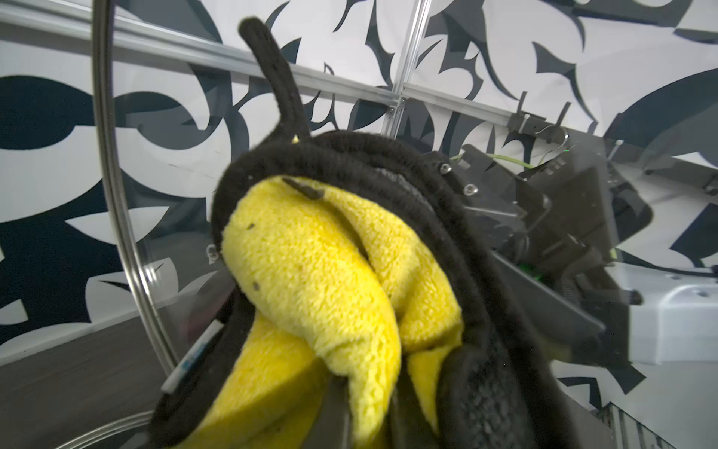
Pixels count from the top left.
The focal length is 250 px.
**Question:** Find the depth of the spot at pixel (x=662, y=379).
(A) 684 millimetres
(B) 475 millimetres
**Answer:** B

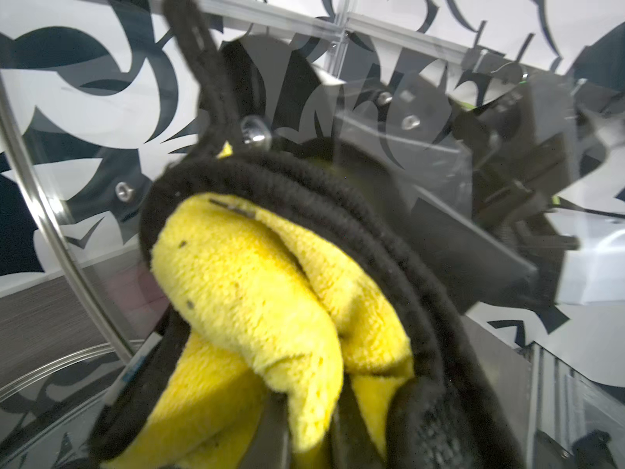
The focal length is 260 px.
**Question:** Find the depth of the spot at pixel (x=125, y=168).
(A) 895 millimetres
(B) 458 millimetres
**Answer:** B

